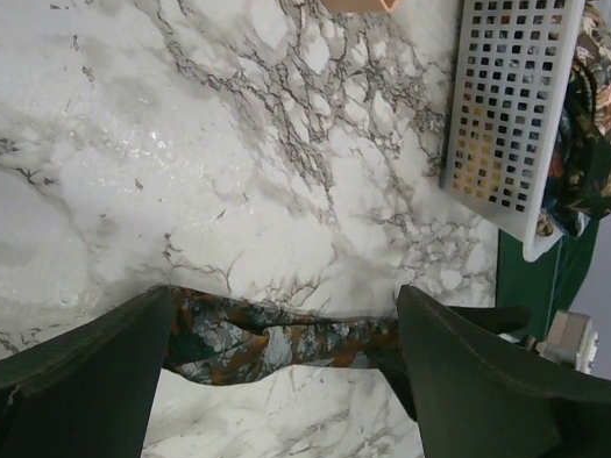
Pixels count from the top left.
Is the surface at (558, 190) out past 0.2 m from the camera? Yes or no?
Answer: yes
Is the surface at (157, 90) in excess of 0.09 m from the lens? Yes or no?
Answer: yes
So how far is the surface at (142, 65) from the surface at (554, 207) (m)? A rough figure will do.
Answer: 0.38 m
